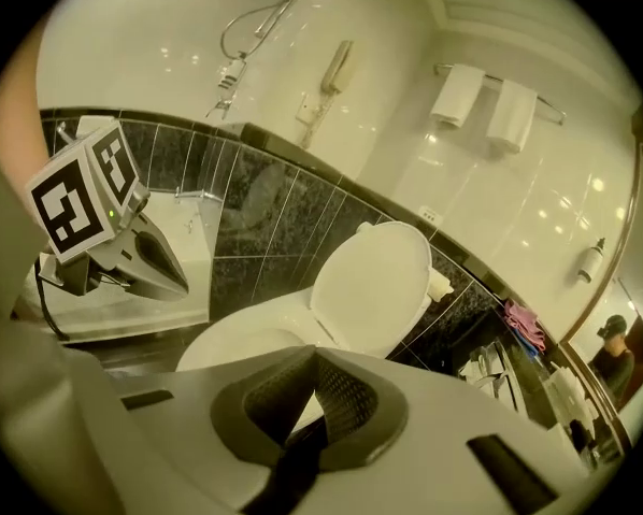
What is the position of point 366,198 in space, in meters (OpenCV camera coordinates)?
(0.217, -0.287, 0.755)

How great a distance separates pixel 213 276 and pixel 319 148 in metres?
0.67

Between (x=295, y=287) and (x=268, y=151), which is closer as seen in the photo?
(x=268, y=151)

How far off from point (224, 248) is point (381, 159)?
79.7 cm

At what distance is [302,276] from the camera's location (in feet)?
3.42

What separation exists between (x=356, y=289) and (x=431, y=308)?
0.34 metres

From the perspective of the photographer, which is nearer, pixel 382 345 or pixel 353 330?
pixel 382 345

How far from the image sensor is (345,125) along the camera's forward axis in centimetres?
55.0

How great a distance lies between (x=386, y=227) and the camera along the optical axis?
0.51 metres

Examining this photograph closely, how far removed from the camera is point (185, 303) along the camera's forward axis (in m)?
0.60

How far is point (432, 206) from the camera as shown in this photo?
565 mm

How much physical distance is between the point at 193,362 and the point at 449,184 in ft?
3.28

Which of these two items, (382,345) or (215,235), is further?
(215,235)

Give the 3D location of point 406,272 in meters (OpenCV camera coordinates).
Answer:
(0.259, 0.044, 0.460)

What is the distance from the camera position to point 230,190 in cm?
45.6

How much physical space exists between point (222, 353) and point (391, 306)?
509 mm

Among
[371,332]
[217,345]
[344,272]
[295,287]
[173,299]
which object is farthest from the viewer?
[295,287]

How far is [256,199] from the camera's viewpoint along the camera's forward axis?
21.00 inches

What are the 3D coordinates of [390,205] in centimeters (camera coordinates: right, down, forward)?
(30.8, -23.1, 68.0)

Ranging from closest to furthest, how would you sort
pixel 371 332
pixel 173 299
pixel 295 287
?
pixel 173 299, pixel 371 332, pixel 295 287

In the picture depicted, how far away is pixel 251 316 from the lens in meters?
0.46

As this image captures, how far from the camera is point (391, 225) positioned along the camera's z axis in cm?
50.2

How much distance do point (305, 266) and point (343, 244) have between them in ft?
1.50
